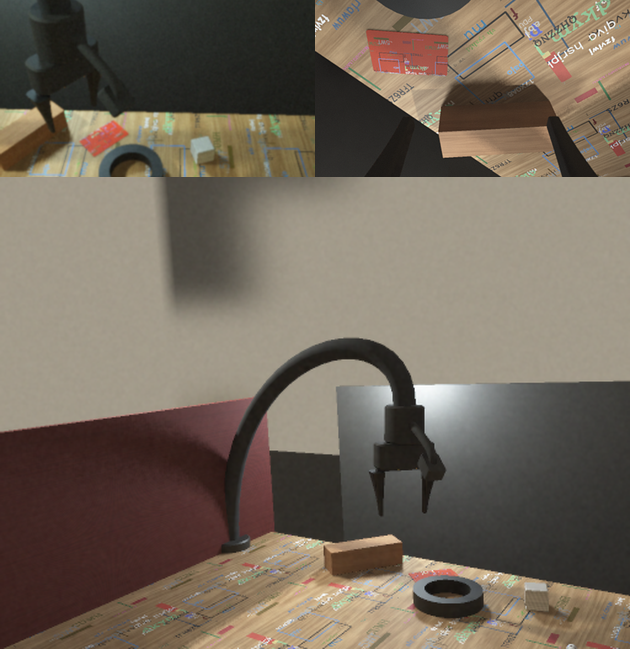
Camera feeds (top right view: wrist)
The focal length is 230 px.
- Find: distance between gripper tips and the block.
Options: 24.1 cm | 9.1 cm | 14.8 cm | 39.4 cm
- 14.8 cm
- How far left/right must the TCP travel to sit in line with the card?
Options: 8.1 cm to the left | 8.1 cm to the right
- 8.1 cm to the left
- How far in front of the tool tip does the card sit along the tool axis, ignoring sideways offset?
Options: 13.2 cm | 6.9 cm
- 13.2 cm
